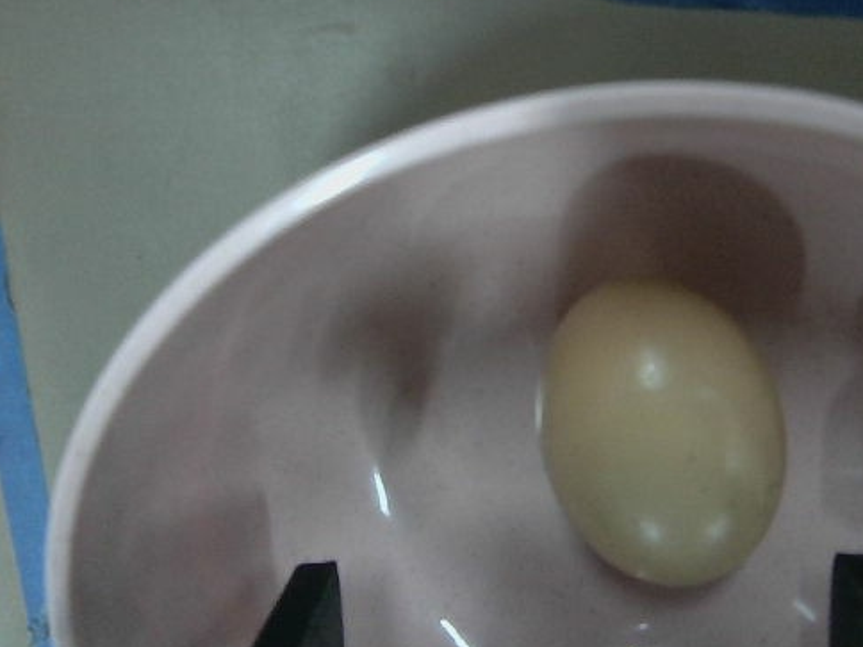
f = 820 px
How close are the fingertips to the pink bowl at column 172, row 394, distance-wise? [centimeters] Digits only.
8.4

How far is the egg from me, looking through this camera? [centimeters] Digits only.
13.5

To center the gripper on the egg, go left or right?
right

